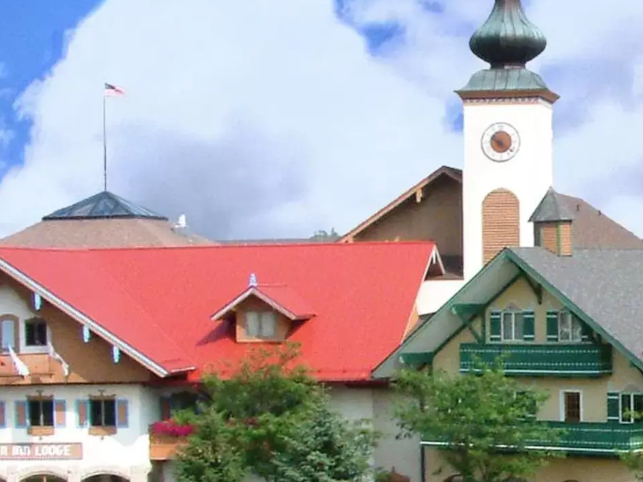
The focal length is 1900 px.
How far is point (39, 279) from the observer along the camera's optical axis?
59.7 metres

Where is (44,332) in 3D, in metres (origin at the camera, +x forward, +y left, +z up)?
(60.01, 8.59, -2.84)

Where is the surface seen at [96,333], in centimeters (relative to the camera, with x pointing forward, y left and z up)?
(5905, 688, -284)

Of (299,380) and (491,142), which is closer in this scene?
(299,380)

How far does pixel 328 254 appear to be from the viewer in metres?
65.2

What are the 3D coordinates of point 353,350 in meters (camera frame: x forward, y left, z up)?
(60.31, -1.01, -3.45)

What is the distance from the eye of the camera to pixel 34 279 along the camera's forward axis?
195 ft

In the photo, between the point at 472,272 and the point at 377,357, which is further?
the point at 472,272

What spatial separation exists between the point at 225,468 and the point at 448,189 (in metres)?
34.5

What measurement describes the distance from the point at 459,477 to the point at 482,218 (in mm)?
19471

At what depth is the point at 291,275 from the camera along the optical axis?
2545 inches

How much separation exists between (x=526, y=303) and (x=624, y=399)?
4268 millimetres

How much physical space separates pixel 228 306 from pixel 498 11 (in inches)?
820

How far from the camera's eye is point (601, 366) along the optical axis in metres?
53.6

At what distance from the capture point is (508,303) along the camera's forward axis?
56.0m

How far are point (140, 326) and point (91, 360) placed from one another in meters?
2.47

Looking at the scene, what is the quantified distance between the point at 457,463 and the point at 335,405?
25.4 ft

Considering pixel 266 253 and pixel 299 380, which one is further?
pixel 266 253

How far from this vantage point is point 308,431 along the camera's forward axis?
45.5 metres

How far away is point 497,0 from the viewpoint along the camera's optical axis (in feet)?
248

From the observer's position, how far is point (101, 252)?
2639 inches
